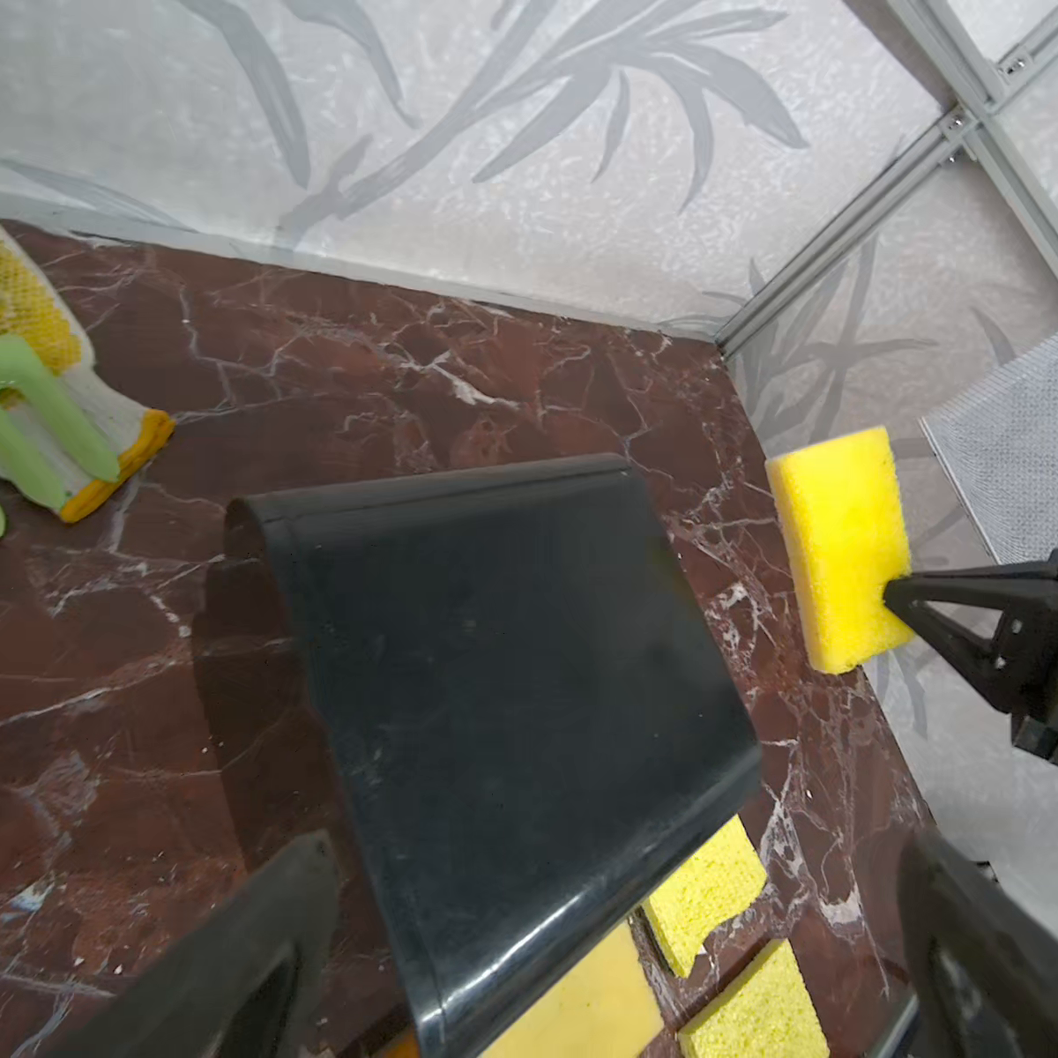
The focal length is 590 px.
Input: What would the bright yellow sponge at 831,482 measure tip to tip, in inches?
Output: I'd guess 4.5 inches.
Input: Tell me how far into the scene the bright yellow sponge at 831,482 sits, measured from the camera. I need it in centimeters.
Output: It's 32.0 centimeters away.
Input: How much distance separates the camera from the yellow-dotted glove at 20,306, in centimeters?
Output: I'd say 33.2 centimeters.
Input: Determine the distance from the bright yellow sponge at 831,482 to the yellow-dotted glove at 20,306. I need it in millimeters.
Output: Approximately 460 millimeters.
